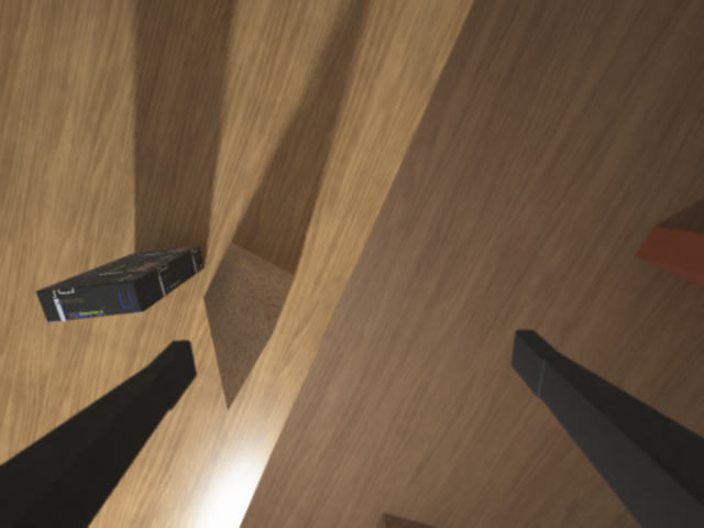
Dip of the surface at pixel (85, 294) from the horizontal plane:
0°
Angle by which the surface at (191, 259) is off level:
90°
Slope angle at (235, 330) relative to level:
61°
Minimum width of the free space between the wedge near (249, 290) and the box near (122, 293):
11 millimeters
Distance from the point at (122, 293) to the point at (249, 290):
79 millimeters
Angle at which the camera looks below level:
74°
